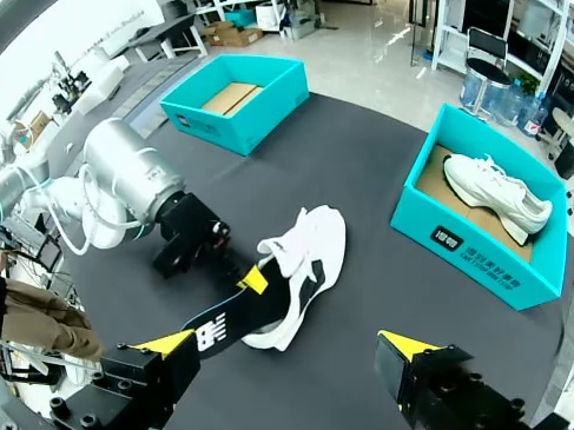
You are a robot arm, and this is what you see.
### depth of pixel (x=334, y=295)
Reply in plain English.
That's 43.5 centimeters.

### What is the depth value of the shoe at (x=305, y=256)? Reply in plain English.
The shoe at (x=305, y=256) sits about 38.6 centimeters away.

### distance camera pixel (x=388, y=77)
Reply in plain English.
Depth: 198.7 centimeters.

